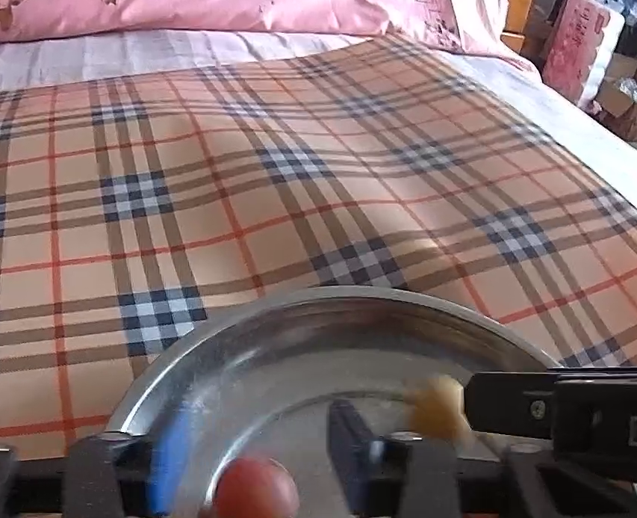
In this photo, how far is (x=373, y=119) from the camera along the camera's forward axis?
43.1 centimetres

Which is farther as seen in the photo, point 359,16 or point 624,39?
point 624,39

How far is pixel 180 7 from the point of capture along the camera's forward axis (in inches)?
25.03

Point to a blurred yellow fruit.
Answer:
(437,406)

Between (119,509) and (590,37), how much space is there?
2.40 metres

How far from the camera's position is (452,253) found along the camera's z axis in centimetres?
29.0

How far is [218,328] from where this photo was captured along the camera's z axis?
209mm

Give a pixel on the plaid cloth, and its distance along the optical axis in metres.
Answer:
(145, 193), 0.316 metres

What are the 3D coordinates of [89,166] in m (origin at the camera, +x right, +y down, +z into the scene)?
(-0.142, -0.059, 0.324)

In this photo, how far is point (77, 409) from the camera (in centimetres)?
20.3

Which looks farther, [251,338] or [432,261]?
[432,261]

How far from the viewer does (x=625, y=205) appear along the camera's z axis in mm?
341

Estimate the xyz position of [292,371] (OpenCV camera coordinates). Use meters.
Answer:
(-0.010, 0.046, 0.223)

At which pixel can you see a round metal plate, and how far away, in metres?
(296, 305), 0.229 metres

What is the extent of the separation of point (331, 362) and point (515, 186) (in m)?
0.19

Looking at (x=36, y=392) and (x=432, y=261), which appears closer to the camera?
(x=36, y=392)

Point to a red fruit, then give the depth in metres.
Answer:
(257,495), 0.177 metres

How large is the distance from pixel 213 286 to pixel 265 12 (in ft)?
1.79

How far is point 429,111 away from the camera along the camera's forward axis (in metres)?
0.44

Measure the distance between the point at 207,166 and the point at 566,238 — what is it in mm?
223

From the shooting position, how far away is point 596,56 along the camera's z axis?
6.454ft
